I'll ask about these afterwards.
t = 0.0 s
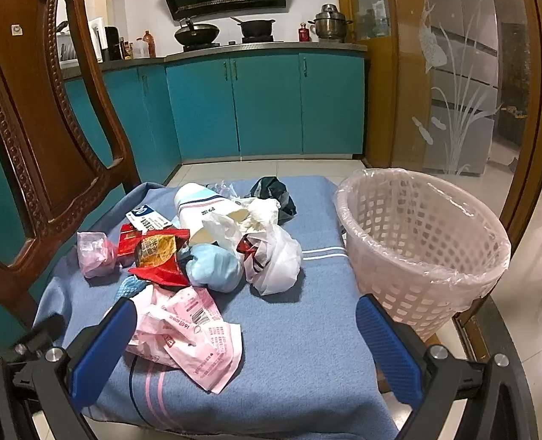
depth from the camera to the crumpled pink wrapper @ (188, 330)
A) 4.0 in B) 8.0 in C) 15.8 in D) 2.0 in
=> B)
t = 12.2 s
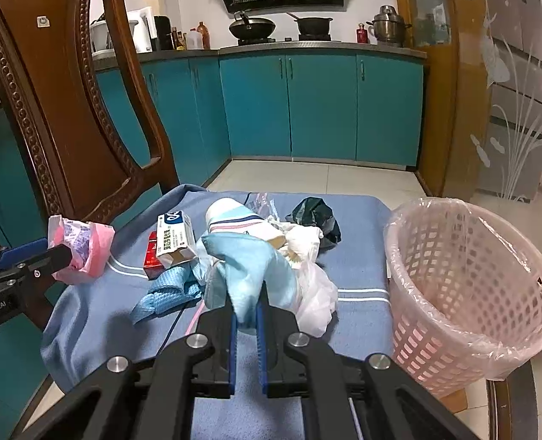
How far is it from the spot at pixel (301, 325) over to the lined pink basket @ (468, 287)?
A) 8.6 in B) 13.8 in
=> B)
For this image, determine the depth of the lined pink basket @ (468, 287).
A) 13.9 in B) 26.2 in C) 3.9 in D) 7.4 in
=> A)
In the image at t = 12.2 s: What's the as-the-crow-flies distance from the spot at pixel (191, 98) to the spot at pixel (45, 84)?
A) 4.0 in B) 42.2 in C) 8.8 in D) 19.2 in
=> B)
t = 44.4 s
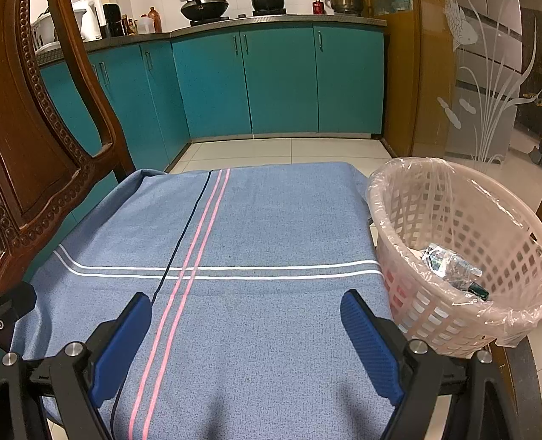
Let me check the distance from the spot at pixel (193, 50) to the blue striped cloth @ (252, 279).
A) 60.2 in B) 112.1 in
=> A)
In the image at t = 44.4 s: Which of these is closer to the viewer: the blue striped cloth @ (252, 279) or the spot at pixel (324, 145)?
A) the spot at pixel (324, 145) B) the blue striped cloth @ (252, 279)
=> B)
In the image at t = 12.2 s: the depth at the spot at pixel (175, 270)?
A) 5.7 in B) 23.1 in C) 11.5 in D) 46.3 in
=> C)
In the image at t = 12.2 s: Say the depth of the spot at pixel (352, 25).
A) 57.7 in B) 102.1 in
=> A)
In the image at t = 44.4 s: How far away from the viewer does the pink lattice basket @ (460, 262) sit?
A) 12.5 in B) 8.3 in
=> A)
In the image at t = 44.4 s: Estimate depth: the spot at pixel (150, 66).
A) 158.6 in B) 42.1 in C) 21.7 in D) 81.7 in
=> B)
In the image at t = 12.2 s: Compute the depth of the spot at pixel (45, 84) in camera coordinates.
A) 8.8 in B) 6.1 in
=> A)
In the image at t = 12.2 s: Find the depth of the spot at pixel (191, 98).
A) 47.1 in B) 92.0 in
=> A)
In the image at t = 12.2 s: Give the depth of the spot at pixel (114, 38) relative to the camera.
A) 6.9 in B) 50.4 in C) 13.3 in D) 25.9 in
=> C)
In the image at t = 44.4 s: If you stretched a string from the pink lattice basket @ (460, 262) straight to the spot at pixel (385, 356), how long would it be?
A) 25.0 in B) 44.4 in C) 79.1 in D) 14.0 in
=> D)
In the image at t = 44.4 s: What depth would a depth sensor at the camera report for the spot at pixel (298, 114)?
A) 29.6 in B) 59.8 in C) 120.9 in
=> B)
